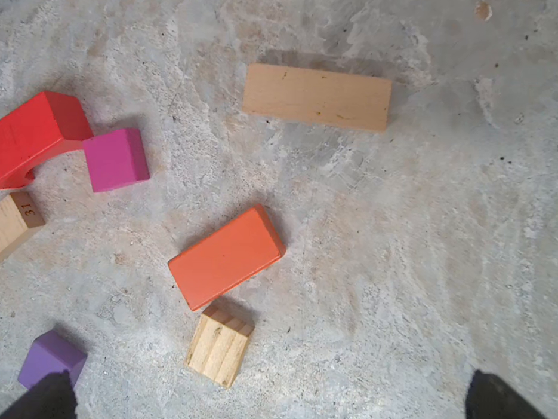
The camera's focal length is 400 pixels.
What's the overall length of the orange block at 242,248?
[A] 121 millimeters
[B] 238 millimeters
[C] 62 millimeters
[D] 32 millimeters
[C] 62 millimeters
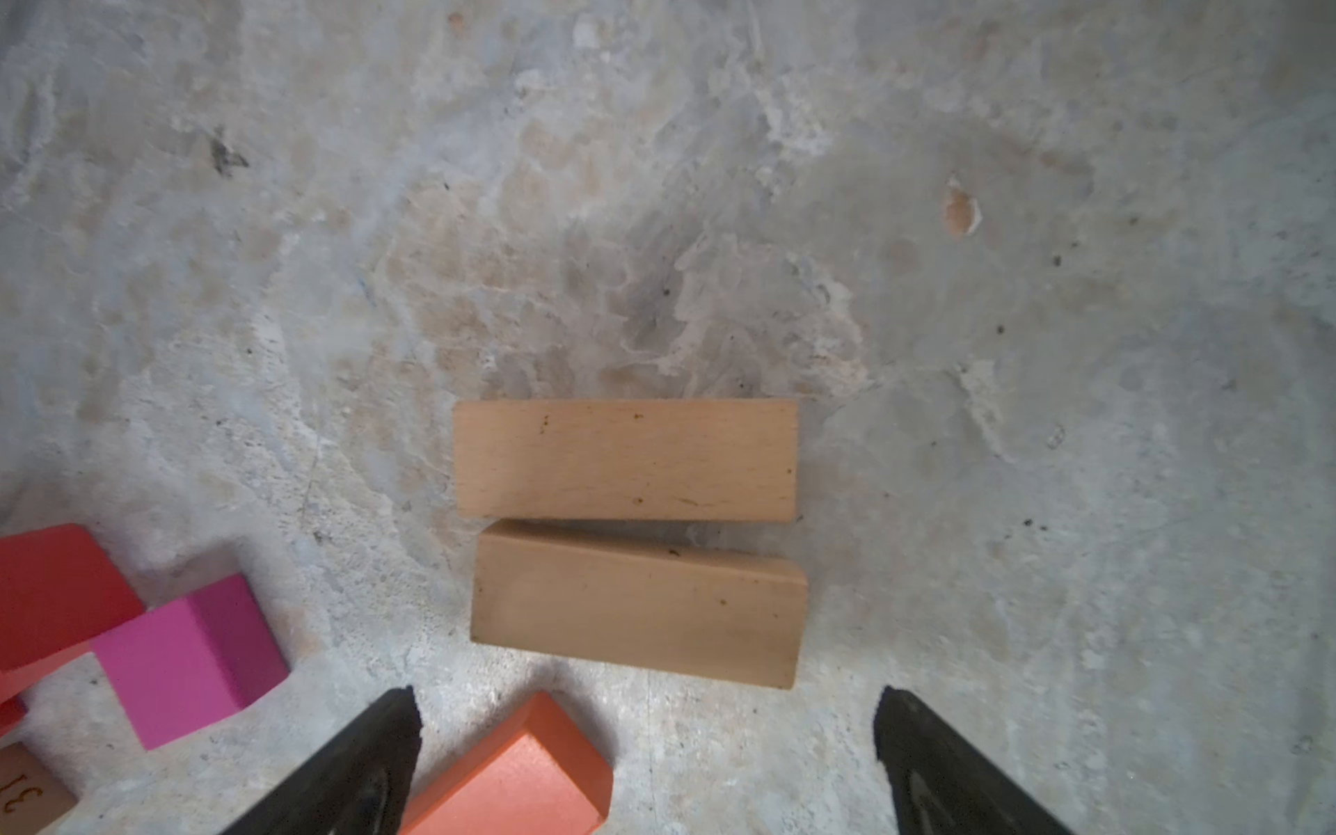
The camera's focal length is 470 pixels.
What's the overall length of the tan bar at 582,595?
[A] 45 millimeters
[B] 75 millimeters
[B] 75 millimeters
